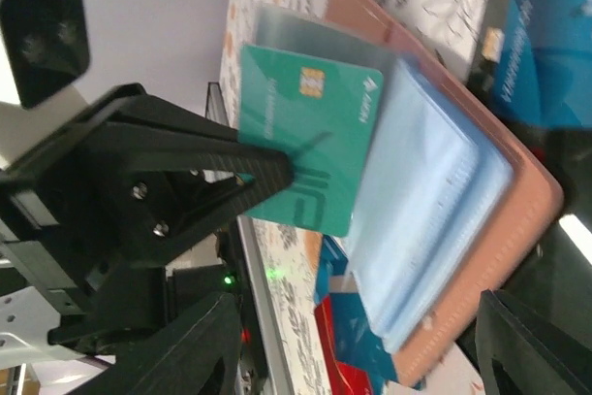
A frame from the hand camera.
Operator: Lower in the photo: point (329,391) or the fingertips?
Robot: Point (329,391).
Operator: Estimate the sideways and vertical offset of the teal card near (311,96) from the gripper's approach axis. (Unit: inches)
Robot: 0.8 inches to the left / 1.1 inches up.
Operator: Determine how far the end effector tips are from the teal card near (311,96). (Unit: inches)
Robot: 3.6 inches.
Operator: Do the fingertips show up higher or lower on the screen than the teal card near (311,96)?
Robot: Lower.
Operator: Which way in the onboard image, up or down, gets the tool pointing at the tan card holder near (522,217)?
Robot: Up.
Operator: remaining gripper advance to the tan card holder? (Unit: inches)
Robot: 0.9 inches.
